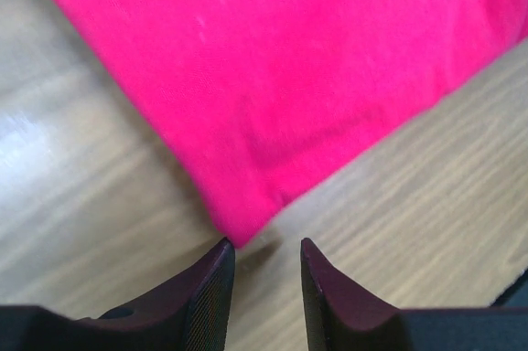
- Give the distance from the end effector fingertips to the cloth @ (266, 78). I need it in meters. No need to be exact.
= 0.07
